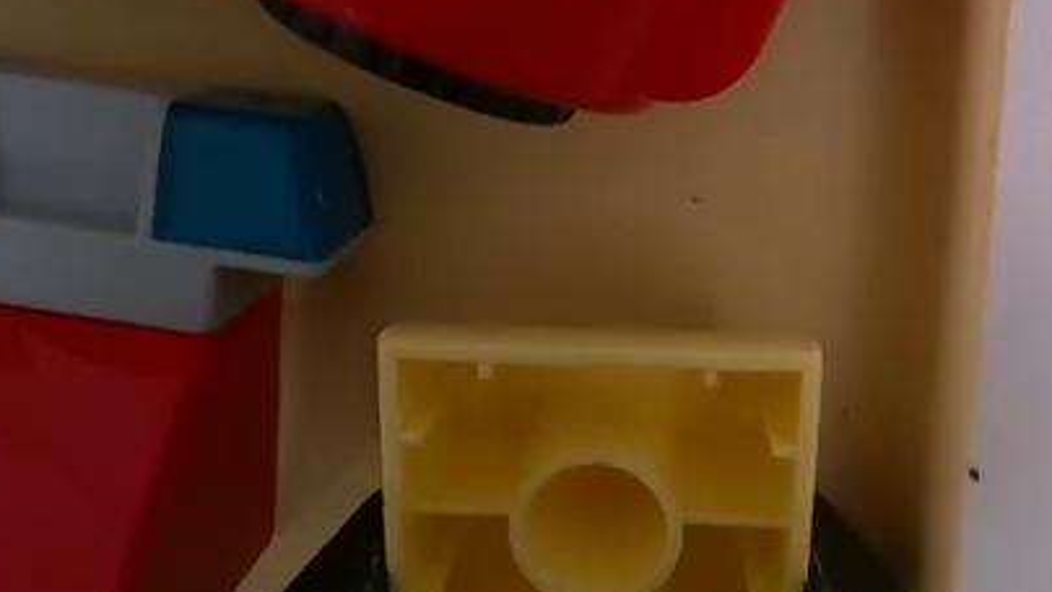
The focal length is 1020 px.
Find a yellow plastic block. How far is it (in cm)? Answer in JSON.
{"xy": [598, 497], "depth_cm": 8.2}
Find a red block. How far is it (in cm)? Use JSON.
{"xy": [16, 505], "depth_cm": 7.7}
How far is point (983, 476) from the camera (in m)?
0.098
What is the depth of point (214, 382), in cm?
8.5
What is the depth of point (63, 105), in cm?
8.3
